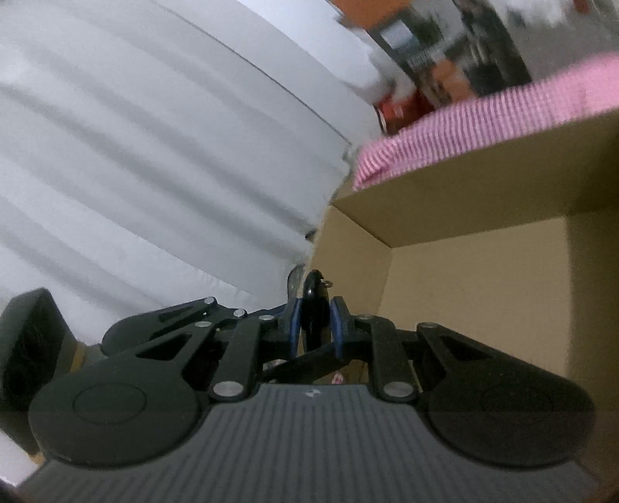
The extra depth of pixel (221, 272) over pixel (392, 231) is 882 millimetres.
The extra depth of pixel (250, 51) over pixel (342, 24) is 369 millimetres.
The extra depth of pixel (280, 264) over pixel (452, 203) is 1134 millimetres.
Measured from the camera, pixel (325, 199) is 1487 millimetres away.
As the crow flies, pixel (325, 199) to pixel (392, 231) is 1182 millimetres.
Pixel (280, 264) and pixel (250, 51) sit about 1068 millimetres from each other.
